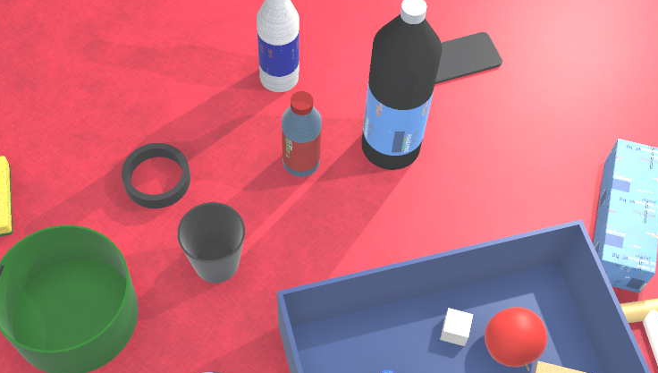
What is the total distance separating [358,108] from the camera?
55.11 inches

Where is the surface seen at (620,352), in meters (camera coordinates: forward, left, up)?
(1.139, -0.359, -0.205)

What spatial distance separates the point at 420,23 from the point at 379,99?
140 millimetres

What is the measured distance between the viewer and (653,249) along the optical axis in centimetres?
122.4

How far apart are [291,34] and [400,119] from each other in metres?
0.205

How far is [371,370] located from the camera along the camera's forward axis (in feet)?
3.926

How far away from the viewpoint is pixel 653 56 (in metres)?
1.466

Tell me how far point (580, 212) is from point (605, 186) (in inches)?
2.00

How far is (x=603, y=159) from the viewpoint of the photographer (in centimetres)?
136.9

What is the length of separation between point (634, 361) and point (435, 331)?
254 mm

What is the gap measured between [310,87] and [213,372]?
509 mm

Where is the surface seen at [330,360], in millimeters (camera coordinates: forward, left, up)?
(1202, -2, -225)

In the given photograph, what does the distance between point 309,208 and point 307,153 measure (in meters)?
0.083

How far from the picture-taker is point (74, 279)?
1.245 m

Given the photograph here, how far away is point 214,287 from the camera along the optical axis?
4.101 ft

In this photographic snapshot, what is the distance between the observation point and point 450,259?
3.825 feet

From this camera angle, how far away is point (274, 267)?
126.7 centimetres

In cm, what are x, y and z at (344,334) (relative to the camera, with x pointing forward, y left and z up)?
(122.0, -2.1, -19.4)
